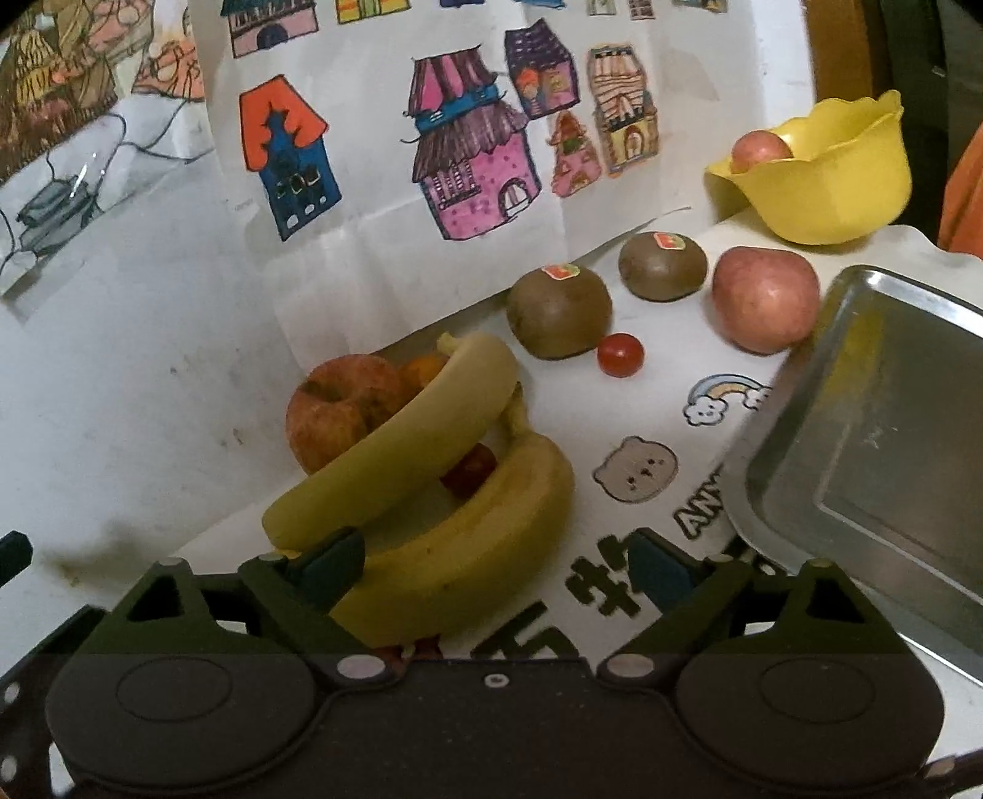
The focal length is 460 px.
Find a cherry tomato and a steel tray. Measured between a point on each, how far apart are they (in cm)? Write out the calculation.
Cherry tomato: at (619, 351), depth ≈ 24.0 cm
Steel tray: at (858, 467), depth ≈ 16.5 cm
Offset across the image ≈ 11.9 cm
Depth offset = 24.0 − 16.5 = 7.5 cm
Total distance = √(offset across the image² + depth offset²) = √(11.9² + 7.5²) = 14.1 cm
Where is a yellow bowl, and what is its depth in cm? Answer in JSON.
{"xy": [845, 184], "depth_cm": 23.7}
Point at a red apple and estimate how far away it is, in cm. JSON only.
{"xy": [349, 395], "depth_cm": 19.7}
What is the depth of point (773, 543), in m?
0.143
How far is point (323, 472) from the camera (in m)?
0.177
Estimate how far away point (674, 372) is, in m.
0.244
